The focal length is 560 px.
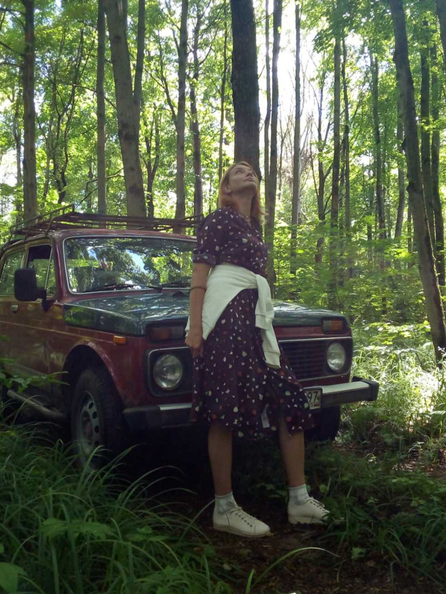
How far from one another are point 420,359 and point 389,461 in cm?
411

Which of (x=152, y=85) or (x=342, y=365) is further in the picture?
(x=152, y=85)

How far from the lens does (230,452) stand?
324 centimetres

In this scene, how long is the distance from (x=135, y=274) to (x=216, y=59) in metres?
21.5

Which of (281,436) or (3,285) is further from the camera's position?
(3,285)

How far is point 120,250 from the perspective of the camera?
4.81 meters

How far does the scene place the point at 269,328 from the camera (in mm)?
3339

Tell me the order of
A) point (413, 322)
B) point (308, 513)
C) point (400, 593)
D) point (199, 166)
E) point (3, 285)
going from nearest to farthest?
1. point (400, 593)
2. point (308, 513)
3. point (3, 285)
4. point (413, 322)
5. point (199, 166)

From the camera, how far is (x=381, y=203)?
21552 millimetres

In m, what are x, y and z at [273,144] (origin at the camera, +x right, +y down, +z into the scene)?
(1.48, -4.46, 16.32)

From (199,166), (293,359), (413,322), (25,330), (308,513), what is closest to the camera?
(308,513)

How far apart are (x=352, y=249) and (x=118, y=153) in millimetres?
21410

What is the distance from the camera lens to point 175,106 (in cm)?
2487

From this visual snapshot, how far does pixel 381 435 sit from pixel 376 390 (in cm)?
103

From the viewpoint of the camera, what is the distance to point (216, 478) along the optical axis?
3251 mm

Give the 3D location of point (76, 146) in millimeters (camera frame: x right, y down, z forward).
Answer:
(-6752, -6963, 25628)

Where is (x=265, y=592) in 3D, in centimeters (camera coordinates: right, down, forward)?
(20, 137, 263)

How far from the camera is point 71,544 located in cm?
219

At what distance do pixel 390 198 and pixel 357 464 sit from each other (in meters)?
31.7

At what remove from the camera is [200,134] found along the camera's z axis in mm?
26204

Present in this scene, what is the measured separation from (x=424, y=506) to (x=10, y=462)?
2363 millimetres

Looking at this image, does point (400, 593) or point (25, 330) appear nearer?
point (400, 593)

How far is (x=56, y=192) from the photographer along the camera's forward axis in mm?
26396
